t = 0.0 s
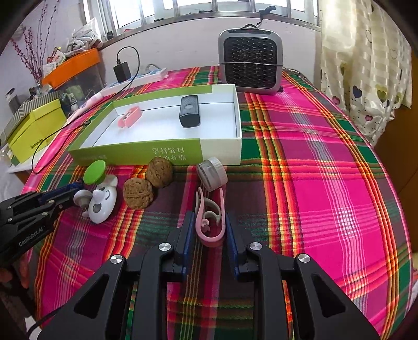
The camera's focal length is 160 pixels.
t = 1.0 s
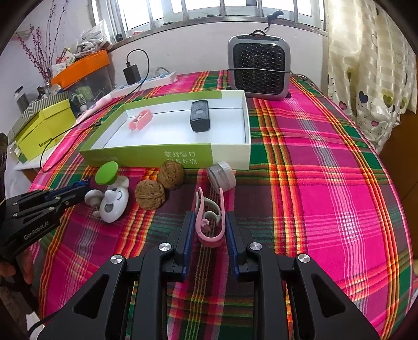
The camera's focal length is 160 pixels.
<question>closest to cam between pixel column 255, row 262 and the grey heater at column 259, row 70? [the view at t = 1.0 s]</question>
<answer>pixel column 255, row 262</answer>
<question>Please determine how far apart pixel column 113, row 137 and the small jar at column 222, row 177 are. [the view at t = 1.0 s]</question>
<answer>roughly 0.232 metres</answer>
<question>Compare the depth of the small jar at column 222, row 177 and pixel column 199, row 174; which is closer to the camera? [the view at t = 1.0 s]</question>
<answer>the small jar at column 222, row 177</answer>
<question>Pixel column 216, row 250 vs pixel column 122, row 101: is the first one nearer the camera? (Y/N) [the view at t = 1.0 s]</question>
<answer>Y</answer>
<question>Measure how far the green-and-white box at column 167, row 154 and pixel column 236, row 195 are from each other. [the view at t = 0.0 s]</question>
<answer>roughly 0.079 metres</answer>
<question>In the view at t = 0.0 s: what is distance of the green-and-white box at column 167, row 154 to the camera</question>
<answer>roughly 0.158 metres</answer>
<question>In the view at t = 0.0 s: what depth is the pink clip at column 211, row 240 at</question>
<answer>roughly 0.106 metres</answer>
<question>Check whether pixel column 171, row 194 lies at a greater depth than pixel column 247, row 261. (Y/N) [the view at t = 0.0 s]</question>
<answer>Y</answer>
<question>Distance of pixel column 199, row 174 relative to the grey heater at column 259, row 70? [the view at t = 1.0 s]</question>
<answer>roughly 0.220 metres</answer>
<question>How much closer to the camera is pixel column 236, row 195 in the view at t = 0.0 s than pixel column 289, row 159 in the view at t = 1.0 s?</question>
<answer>0.030 metres</answer>
